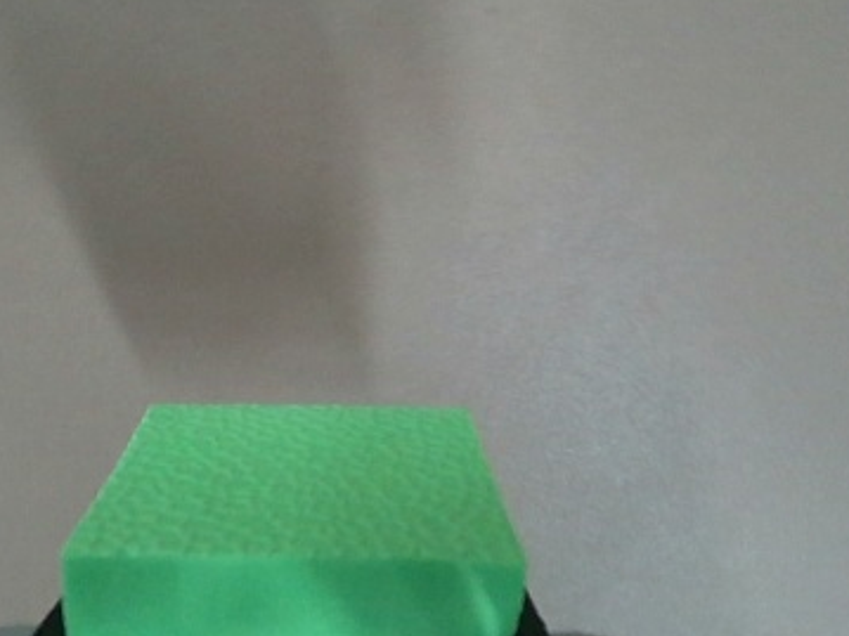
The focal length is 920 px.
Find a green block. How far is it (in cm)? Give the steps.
Pixel: (294, 578)
Endpoints: (67, 615), (516, 615)
Size in the image = 516 − 67 = 449 px
Actual size ≈ 5.8 cm
Distance = focal length × actual size ÷ size in the image = 920 × 5.8 ÷ 449 = 11.9 cm
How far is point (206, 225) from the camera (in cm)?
24.1
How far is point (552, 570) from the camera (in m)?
0.27
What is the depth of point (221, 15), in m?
0.23
